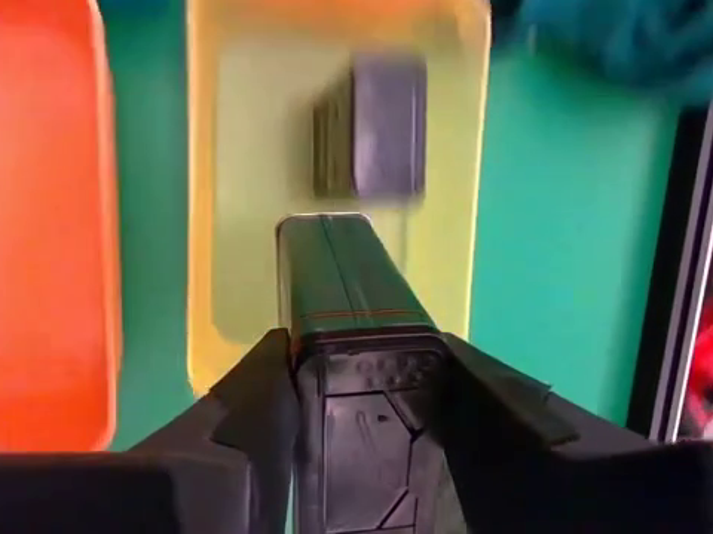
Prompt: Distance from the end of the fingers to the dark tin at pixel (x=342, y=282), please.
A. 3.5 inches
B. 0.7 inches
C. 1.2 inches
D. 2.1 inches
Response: B.

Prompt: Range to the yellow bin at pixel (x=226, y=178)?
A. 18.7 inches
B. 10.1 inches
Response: B.

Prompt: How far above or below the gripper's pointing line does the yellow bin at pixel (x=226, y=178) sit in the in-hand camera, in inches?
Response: up: 0.4 inches

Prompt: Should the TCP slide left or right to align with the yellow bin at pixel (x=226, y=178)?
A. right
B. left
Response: B.

